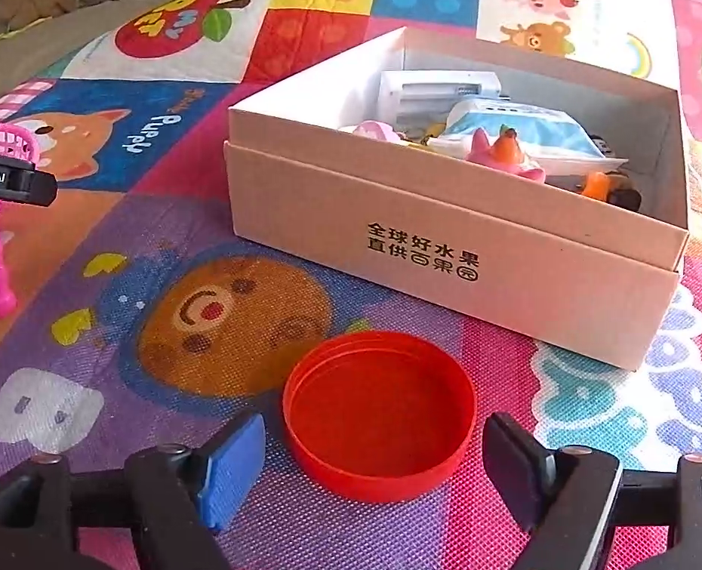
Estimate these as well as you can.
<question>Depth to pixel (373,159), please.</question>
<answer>Approximately 21.7 cm.</answer>
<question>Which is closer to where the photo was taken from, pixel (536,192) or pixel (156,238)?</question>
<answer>Pixel (536,192).</answer>
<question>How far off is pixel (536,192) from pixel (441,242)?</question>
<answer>Approximately 4.4 cm.</answer>
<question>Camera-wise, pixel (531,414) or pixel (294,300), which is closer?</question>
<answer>Pixel (531,414).</answer>
